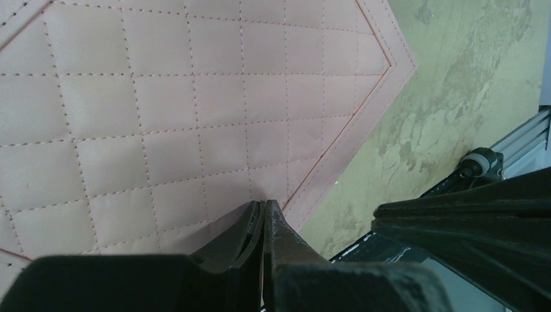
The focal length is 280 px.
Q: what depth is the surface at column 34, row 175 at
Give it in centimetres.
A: Looks like 10.0 centimetres.
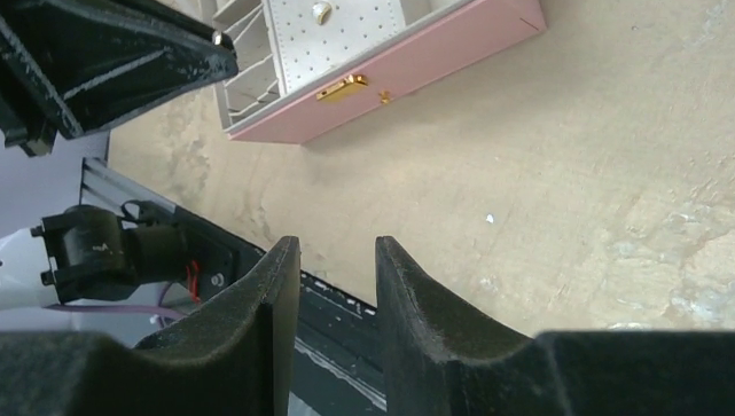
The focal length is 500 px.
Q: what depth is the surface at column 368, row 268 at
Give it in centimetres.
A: Looks like 40.5 centimetres.
